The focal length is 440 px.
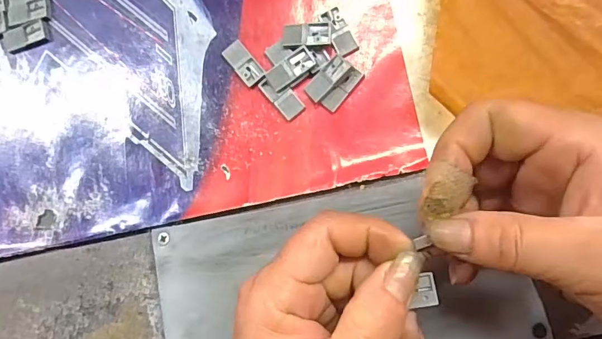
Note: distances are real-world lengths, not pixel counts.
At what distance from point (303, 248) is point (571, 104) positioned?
157 millimetres

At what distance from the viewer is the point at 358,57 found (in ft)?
0.828

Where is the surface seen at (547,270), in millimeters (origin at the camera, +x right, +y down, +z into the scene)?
(84, 34, 149)

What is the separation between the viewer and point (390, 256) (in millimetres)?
175

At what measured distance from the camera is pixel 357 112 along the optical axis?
25.0 centimetres

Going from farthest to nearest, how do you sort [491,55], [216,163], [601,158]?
[216,163] > [491,55] > [601,158]

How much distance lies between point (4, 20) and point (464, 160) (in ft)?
0.951

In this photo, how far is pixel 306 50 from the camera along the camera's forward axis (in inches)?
9.78

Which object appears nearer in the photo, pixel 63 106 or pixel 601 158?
pixel 601 158

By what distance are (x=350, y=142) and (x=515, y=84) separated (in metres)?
0.089

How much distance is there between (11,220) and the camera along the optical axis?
27.0 cm

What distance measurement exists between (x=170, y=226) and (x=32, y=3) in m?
0.169

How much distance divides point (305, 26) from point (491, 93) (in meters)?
0.106

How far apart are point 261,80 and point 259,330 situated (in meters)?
0.144

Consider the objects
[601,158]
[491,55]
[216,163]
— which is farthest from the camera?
[216,163]

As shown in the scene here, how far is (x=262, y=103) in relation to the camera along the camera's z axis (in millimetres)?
257

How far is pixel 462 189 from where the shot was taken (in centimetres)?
16.6

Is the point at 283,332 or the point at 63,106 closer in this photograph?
the point at 283,332

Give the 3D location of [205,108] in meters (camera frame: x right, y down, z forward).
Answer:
(-0.057, -0.036, 0.263)

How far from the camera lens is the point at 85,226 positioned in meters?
0.262

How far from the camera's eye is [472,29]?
0.218 metres

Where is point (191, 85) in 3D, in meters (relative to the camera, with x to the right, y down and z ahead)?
(-0.066, -0.050, 0.265)

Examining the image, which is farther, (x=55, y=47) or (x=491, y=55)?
(x=55, y=47)
